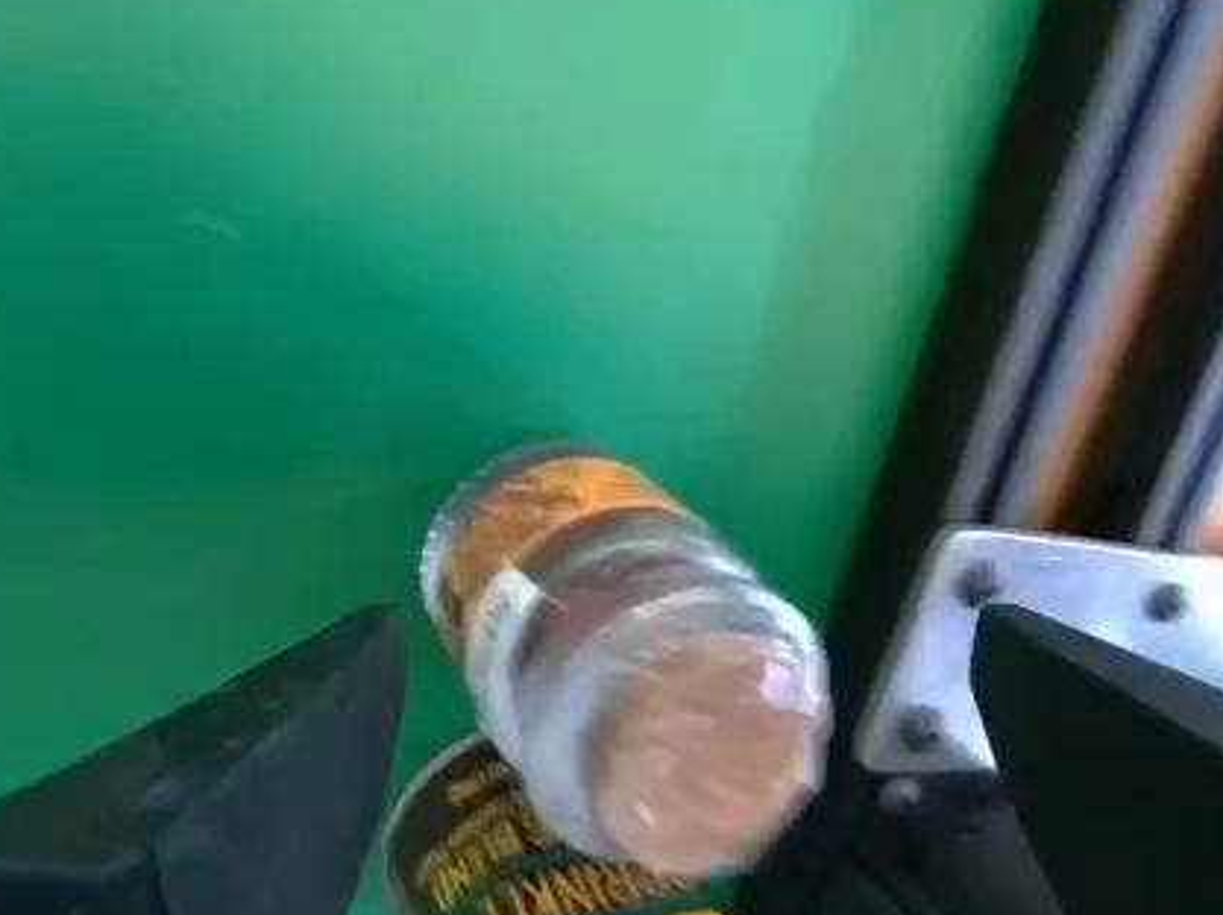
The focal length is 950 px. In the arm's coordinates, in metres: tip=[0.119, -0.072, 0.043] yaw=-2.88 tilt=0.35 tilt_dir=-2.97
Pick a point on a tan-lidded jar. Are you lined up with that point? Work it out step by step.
Tan-lidded jar: pixel (632, 667)
Going straight down, the gripper lands at: (695, 637)
Offset right in the image ≈ -0.007 m
Offset up in the image ≈ -0.003 m
Image right, in the arm's axes = (cos(yaw), sin(yaw)) = (cos(-2.88), sin(-2.88)) = (-0.966, -0.259)
Image up, in the arm's axes = (-sin(yaw), cos(yaw)) = (0.259, -0.966)
Move = offset right * image right + offset up * image up = -0.007 * (-0.966, -0.259) + (-0.003) * (0.259, -0.966) = (0.006, 0.005) m
Goal = tip + move = (0.119, -0.072) + (0.006, 0.005) = (0.125, -0.067) m
Distance to move = sqrt(0.006^2 + 0.005^2) = 0.008 m
Lined up (within 0.02 m)? 0.008 < 0.02, so yes
